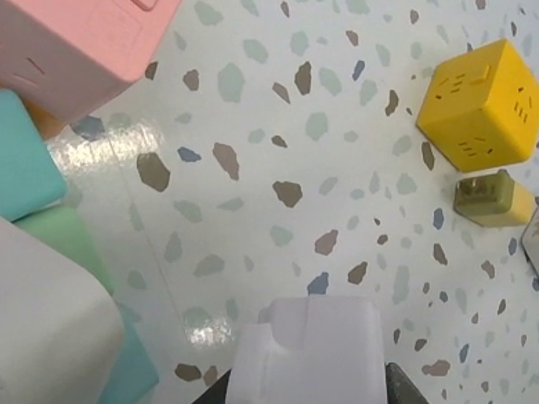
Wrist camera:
1. Relative to the yellow cube near (484, 104), does the white plug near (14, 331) belong to the background or the foreground of the shot?
the foreground
2. If a robot asked for the item further right, in the camera's view, chose wrongly, which did it take, the yellow cube near (484, 104) or the white plug?
the white plug
3. Which word wrongly describes where the yellow cube near (484, 104) is relative to the white plug, left or right?
left
4. If a robot cleared objects in order of distance from the camera, nearest first, would the white plug be cleared before the yellow cube near (484, 104)?
yes
